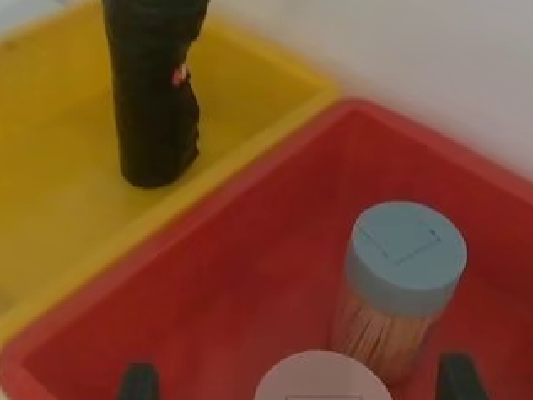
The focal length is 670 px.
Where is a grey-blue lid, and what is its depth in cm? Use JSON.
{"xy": [407, 255], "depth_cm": 28.5}
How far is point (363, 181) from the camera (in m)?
0.402
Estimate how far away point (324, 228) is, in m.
0.402
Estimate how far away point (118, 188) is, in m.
0.418
